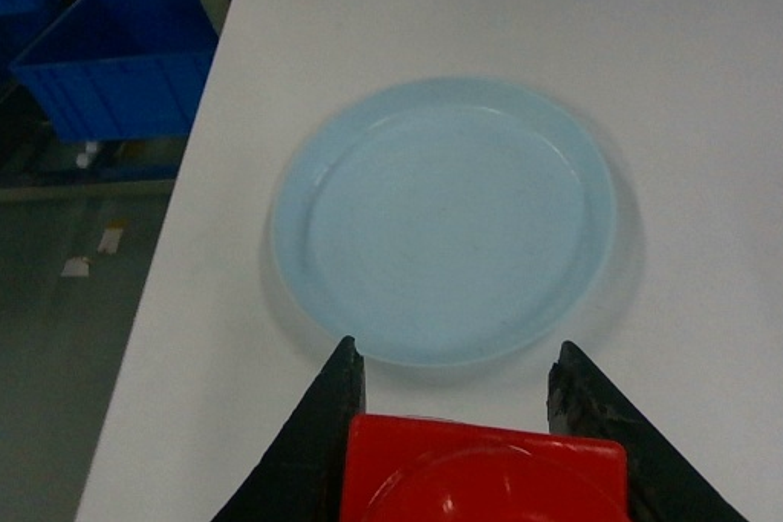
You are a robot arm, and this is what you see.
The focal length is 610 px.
estimated width of the plate at (444, 215) ... 18 cm
proximity winner the plate at (444, 215) vs the red block at (491, 499) ... the red block
spatial distance the counter at (757, 40) to the plate at (444, 215) ... 23 cm
distance camera to the counter at (757, 40) ... 38 cm
